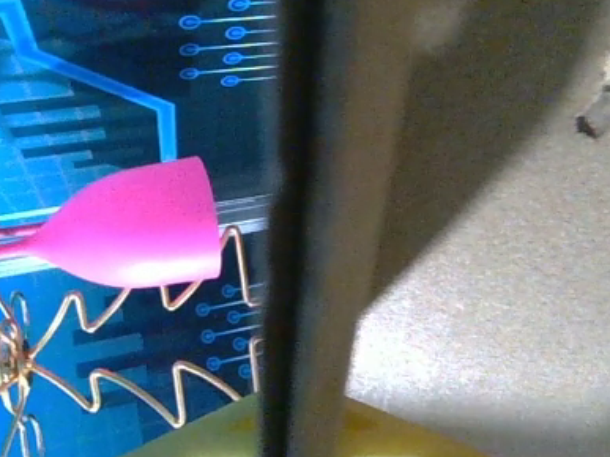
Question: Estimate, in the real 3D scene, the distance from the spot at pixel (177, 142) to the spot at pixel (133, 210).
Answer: About 31.0 centimetres apart.

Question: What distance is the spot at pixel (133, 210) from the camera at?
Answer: 37.4 centimetres, roughly.

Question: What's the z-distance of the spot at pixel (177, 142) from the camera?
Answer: It's about 67.1 centimetres away.

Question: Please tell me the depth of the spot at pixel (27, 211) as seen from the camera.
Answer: The camera is 74.7 centimetres from the spot at pixel (27, 211).

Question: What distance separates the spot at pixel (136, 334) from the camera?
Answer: I'd say 81.5 centimetres.

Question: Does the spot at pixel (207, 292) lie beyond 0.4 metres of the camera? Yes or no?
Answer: Yes.

